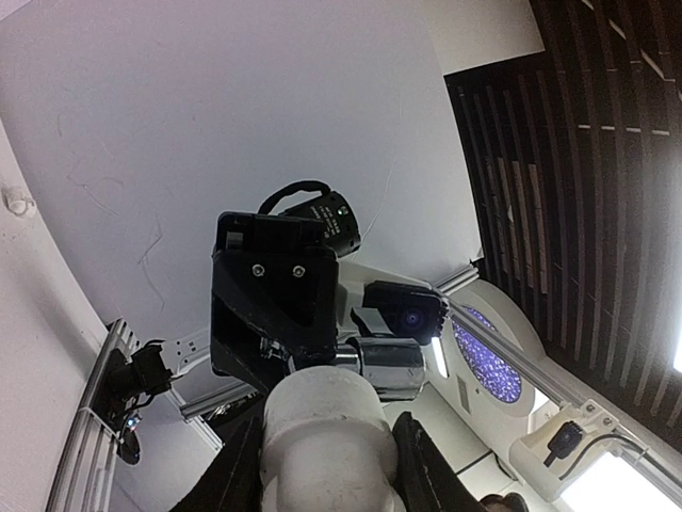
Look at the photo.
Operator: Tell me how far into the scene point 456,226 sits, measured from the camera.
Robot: About 36.6in.
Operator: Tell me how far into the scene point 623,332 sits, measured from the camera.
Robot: About 65.1in.
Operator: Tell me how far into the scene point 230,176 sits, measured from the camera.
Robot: About 28.5in.
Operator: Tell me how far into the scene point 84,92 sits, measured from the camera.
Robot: About 22.5in.
